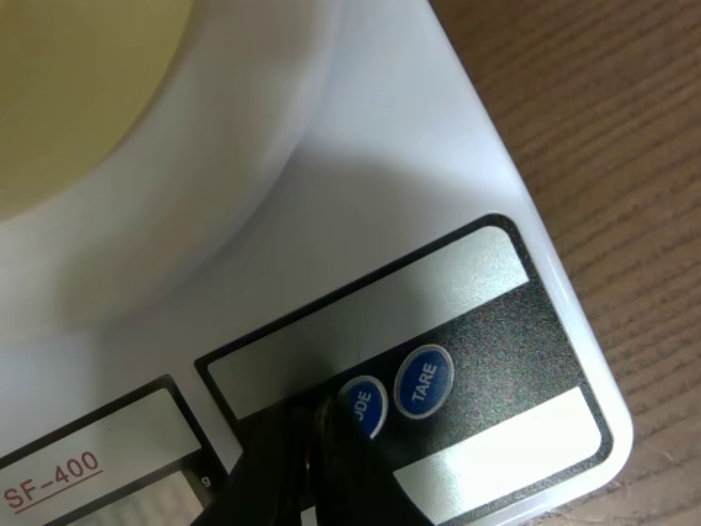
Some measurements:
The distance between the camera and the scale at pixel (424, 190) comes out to 4 inches.
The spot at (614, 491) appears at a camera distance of 4 inches.
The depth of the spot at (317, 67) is 3 inches.
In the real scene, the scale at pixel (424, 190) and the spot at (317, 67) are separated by 1 inch, point to point.
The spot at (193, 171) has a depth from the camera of 3 inches.
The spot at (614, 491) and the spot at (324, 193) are 4 inches apart.
